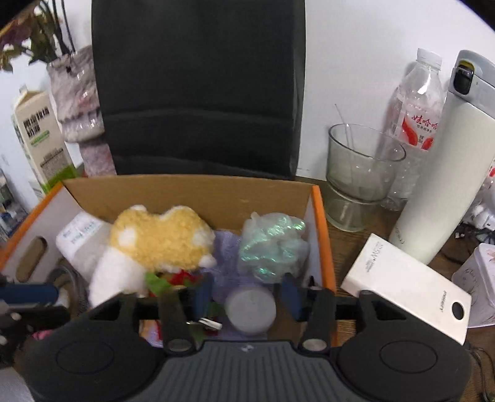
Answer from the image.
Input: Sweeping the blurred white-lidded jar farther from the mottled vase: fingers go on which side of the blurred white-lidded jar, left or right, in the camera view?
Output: left
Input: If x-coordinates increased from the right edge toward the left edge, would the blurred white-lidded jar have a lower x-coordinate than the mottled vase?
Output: yes
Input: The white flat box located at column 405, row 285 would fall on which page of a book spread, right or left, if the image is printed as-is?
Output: right
